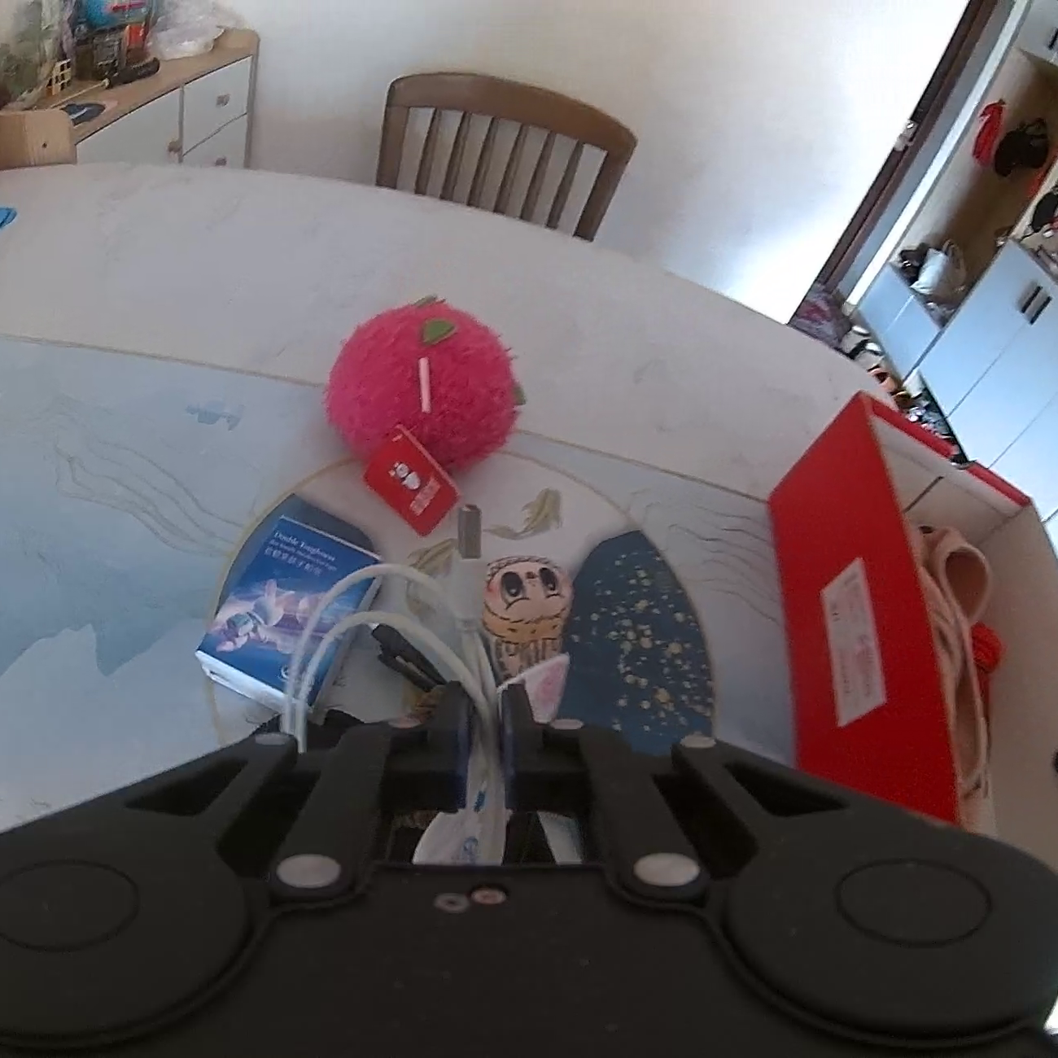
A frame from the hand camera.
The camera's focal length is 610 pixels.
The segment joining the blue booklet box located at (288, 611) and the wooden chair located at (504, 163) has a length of 1050mm.
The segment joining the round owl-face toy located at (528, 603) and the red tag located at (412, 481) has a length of 80mm.
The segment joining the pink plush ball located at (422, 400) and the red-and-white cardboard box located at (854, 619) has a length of 232mm.
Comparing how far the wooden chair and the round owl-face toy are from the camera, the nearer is the round owl-face toy.
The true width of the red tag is 46mm.
